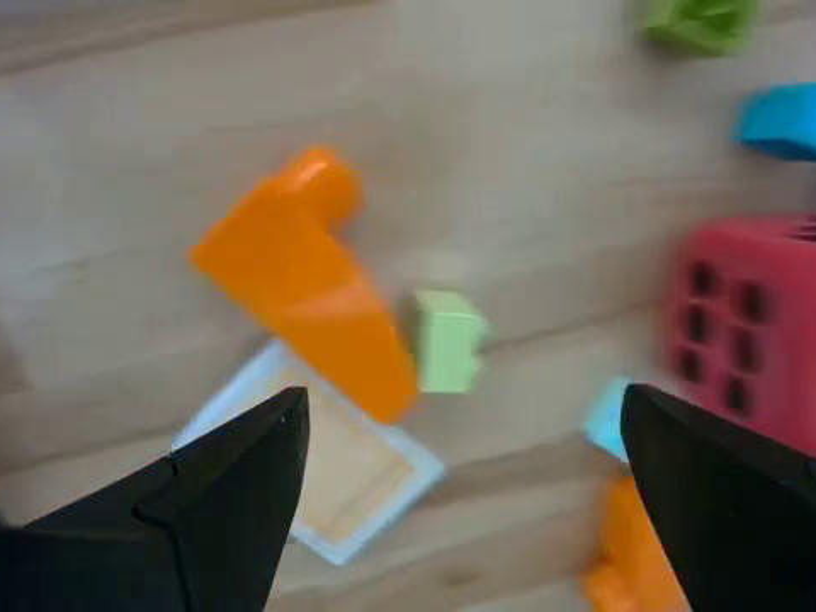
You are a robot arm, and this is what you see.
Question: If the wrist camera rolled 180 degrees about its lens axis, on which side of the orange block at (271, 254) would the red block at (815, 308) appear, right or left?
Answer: left

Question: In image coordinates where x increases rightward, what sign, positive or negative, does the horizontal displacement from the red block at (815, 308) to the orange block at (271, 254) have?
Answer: negative

